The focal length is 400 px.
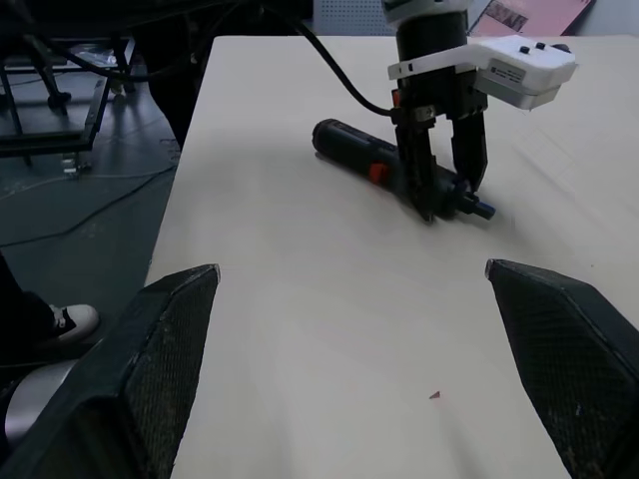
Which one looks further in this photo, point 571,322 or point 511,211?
point 511,211

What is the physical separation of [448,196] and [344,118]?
0.18m

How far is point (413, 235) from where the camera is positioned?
11.67 inches

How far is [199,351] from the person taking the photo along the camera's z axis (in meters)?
0.09

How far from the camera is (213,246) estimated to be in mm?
281

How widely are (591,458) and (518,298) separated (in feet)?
0.11

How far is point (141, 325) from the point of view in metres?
0.07

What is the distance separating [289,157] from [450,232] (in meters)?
0.16

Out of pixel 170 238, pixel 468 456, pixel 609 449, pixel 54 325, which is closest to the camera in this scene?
pixel 609 449

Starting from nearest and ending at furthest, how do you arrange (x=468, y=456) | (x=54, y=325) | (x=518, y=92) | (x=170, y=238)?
(x=468, y=456)
(x=518, y=92)
(x=170, y=238)
(x=54, y=325)

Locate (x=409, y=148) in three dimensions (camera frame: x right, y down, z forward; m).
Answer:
(0.069, -0.067, 0.287)

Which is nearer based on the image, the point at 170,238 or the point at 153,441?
the point at 153,441

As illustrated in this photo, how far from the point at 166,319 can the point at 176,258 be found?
213 millimetres

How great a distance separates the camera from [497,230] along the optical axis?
304mm

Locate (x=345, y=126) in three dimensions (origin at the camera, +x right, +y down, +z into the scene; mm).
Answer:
(28, -103, 357)

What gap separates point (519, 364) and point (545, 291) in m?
0.02

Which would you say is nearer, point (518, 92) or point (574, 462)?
point (574, 462)

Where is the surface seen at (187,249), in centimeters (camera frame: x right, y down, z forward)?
(-9.1, 0.7, 27.9)

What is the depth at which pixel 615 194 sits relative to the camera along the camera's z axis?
1.146ft

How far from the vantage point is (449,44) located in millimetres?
251

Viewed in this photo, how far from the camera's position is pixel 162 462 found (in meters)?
0.07

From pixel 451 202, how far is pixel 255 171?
6.71 inches

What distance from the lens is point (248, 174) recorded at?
35.1cm
